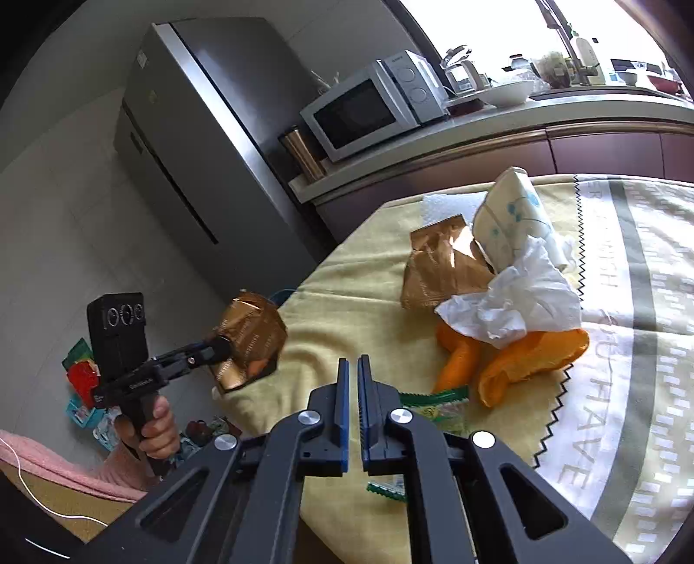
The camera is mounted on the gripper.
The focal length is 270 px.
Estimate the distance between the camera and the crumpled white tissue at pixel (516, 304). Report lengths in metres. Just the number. 0.138
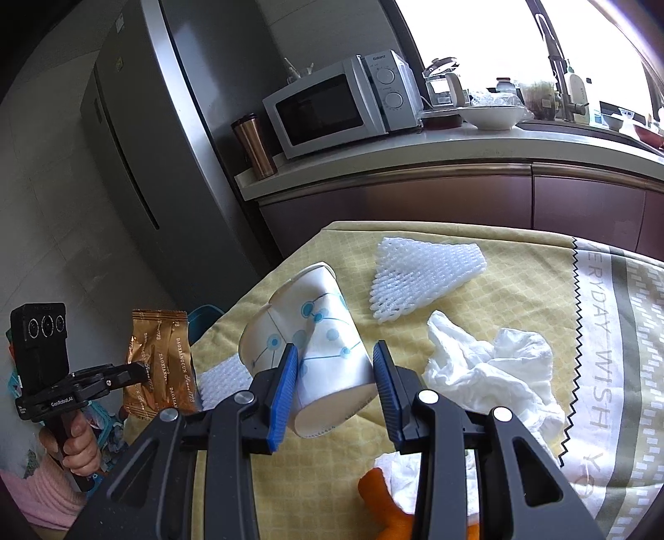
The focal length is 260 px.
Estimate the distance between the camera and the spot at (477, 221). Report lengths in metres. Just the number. 0.467
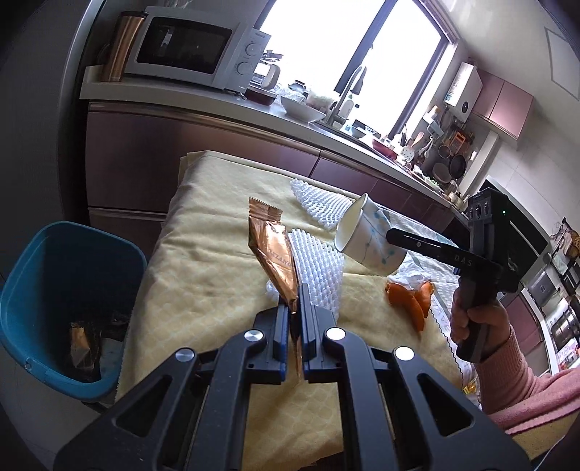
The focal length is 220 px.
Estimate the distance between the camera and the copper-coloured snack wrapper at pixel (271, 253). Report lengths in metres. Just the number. 0.110
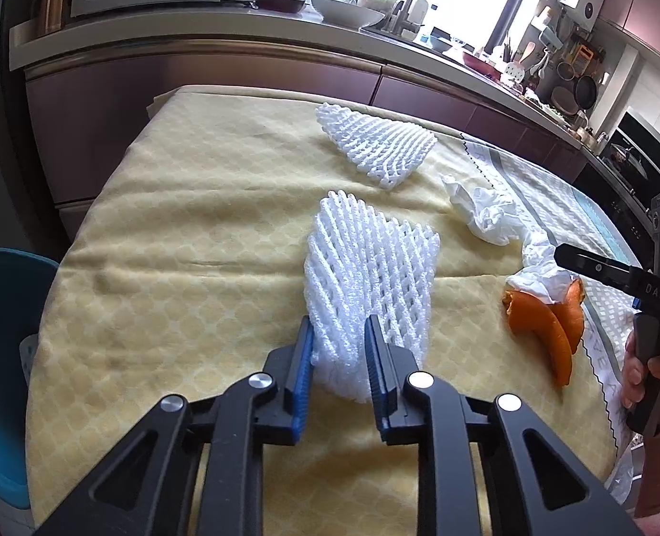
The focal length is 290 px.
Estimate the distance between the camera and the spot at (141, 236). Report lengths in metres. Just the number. 0.135
